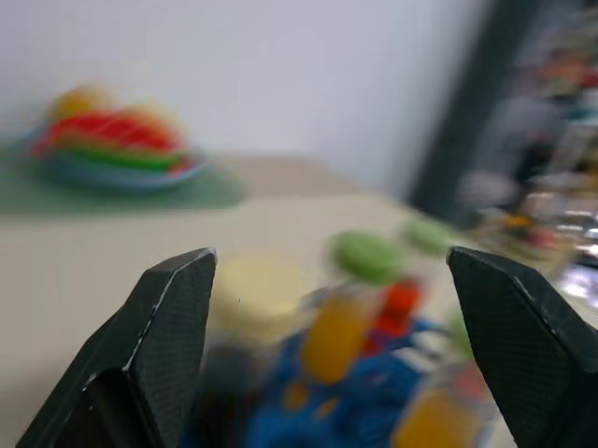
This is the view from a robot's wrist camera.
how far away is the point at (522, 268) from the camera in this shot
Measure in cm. It's 7.6 cm away.
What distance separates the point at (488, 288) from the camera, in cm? I'd estimate 8.2 cm.
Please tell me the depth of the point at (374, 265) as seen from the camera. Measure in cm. I'd estimate 17.9 cm.
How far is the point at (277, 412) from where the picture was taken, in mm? 180 mm.
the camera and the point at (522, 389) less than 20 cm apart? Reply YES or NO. YES.
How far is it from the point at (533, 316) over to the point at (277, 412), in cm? ~14.6 cm
